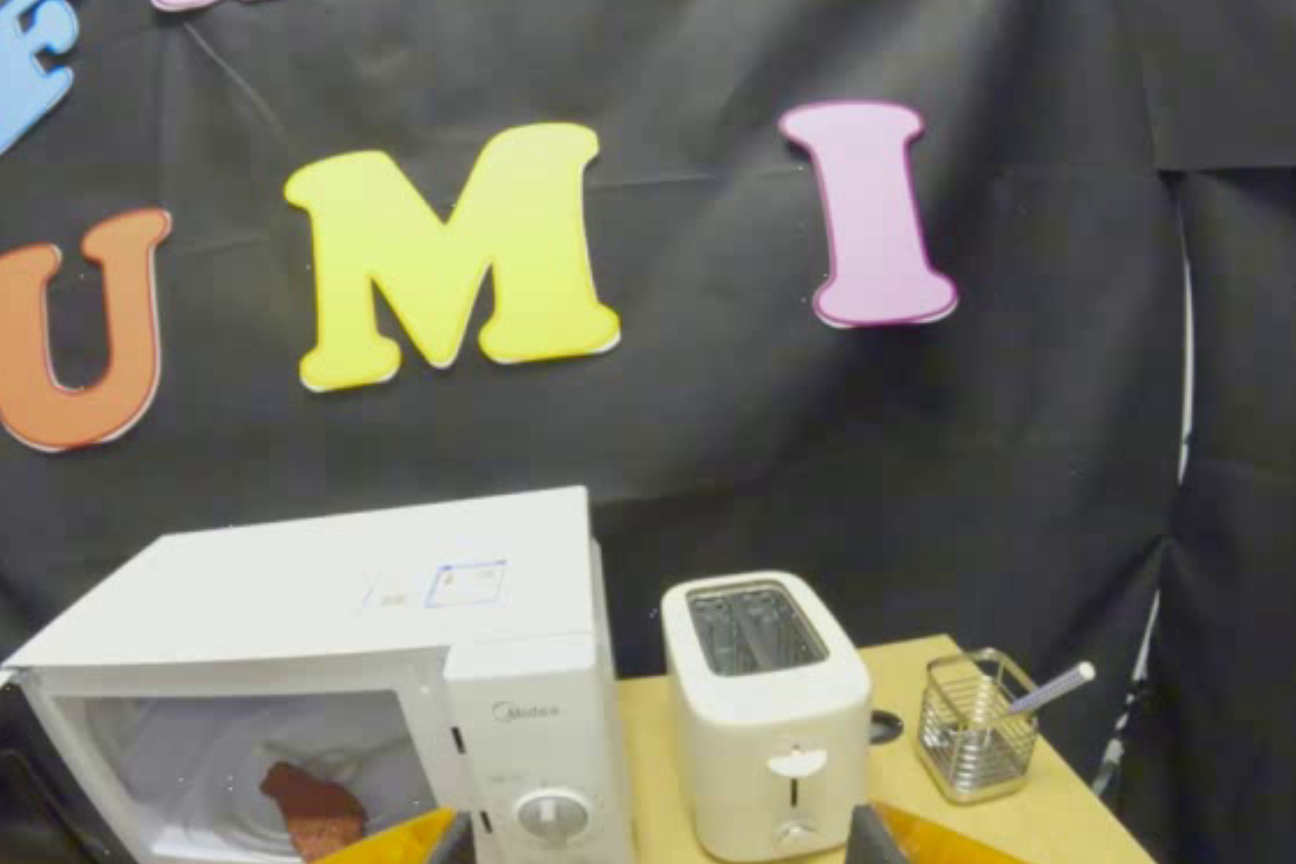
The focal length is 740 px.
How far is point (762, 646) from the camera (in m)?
0.52
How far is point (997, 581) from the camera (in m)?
0.88
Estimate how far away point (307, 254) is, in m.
0.71
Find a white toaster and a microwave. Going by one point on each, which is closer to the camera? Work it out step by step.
White toaster: pixel (772, 674), depth ~ 48.2 cm
Microwave: pixel (370, 646), depth ~ 38.1 cm
Depths: 38.1 < 48.2
Answer: microwave
